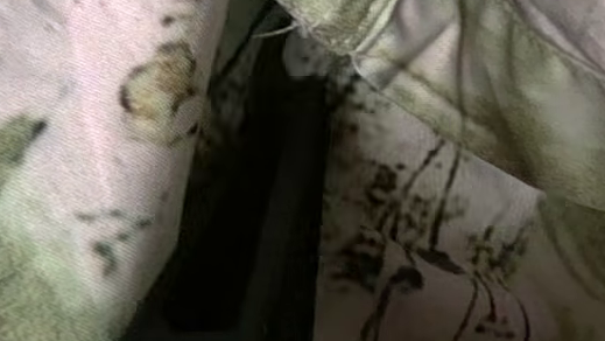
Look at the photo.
Prompt: Which has more distance from the camera: the point at 110,75 or the point at 492,217?
Response: the point at 492,217

Prompt: What's the straight distance from the point at 78,310 over to the point at 492,217? Give it in m. Roughly is fine.
Response: 0.07m

Prompt: what is distance of the point at 78,310 to the camera
Give it in m. Roughly is fine.
Response: 0.09m

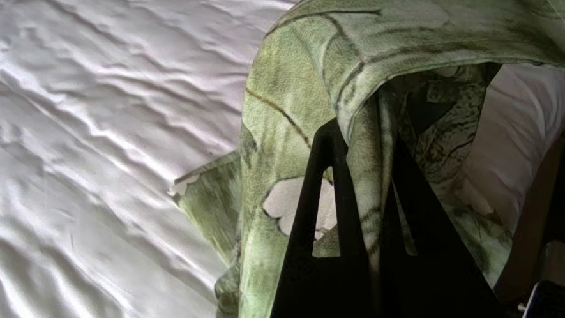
Prompt: Which has more distance from the camera: the point at 532,115 or the point at 216,195?
Response: the point at 532,115

Prompt: What's the straight distance from the point at 175,137 over to the point at 532,115? Give it in m. Roughly is fine.
Response: 0.49m

Prompt: what is distance of the point at 45,179 to the camera
Give it in m. Roughly is fine.
Response: 0.49m

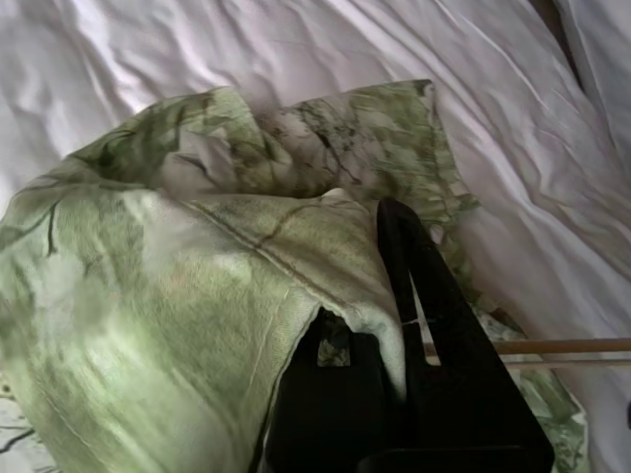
Prompt: Which has more distance from the camera: the point at 75,129 or the point at 249,92?
Response: the point at 249,92

Prompt: What's the straight distance from the point at 63,7 over to the point at 75,129? Give it in m. Roughly is fine.
Response: 0.11m

Prompt: what is distance of the point at 175,18 to the camera
Give it in m. Roughly is fine.
Response: 0.43m

